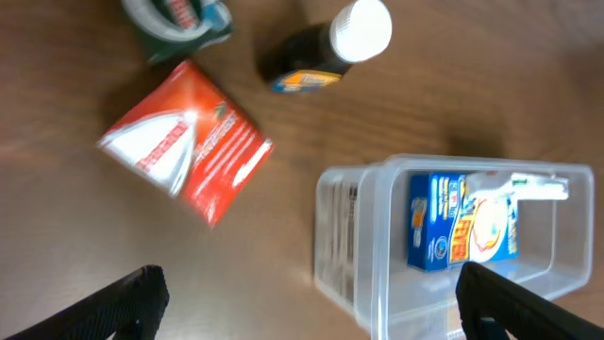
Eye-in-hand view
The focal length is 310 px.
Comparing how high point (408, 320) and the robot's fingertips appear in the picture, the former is lower.
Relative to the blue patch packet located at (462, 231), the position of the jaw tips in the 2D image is lower.
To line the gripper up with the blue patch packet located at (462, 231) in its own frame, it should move 0.173 metres to the right and 0.135 metres down.
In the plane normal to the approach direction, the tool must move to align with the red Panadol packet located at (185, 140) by 0.075 metres to the left and 0.005 metres up.
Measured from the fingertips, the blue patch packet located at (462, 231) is 0.297 metres away.
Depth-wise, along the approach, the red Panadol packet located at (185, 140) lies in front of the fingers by 0.110 metres.
